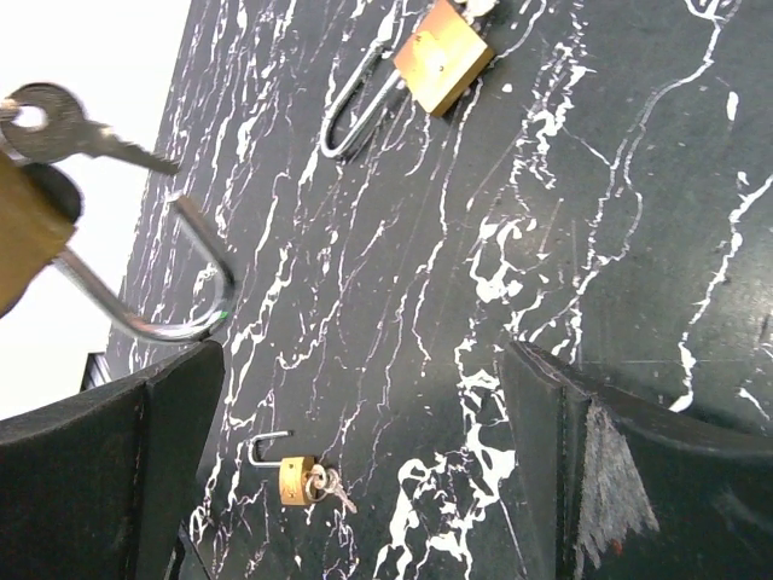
Q: The silver key seen at (68, 133) sideways from the fingers: how far?
A: left 6.3 centimetres
Q: The small brass padlock seen at (443, 54) sideways from the fingers: how far?
A: right 4.2 centimetres
Q: Camera distance of the small brass padlock seen at (443, 54)?
A: 25.5 centimetres
Q: How far in front of the tool tip does the silver key seen at (68, 133) sit along the tool axis, ignoring sideways offset?
A: 1.3 centimetres
